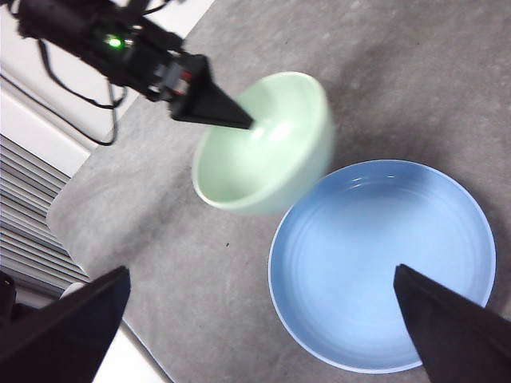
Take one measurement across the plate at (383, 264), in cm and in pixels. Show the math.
True size ≈ 19.6 cm
Opposite edges: (295, 341), (463, 187)
Apparent size = sqrt((463 - 295)^2 + (341 - 187)^2) = 228 px
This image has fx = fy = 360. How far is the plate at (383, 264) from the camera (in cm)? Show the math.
Distance = focal length * true size / apparent size = 360 * 19.6 / 228 = 30.9 cm
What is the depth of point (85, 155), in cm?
143.2
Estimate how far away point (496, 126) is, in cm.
35.0
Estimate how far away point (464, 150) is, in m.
0.35
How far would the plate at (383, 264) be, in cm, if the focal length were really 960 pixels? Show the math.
Distance = focal length * true size / apparent size = 960 * 19.6 / 228 = 82.5 cm
